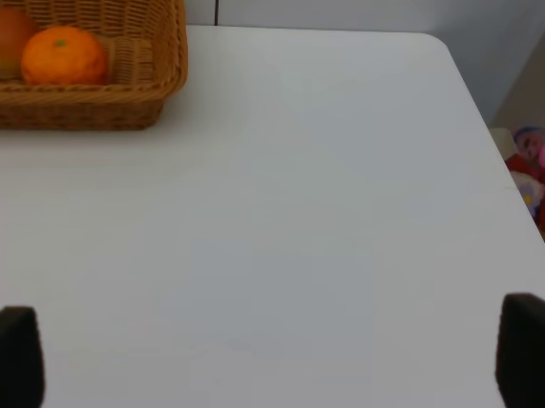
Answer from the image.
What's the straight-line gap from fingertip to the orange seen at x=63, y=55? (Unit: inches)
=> 17.3
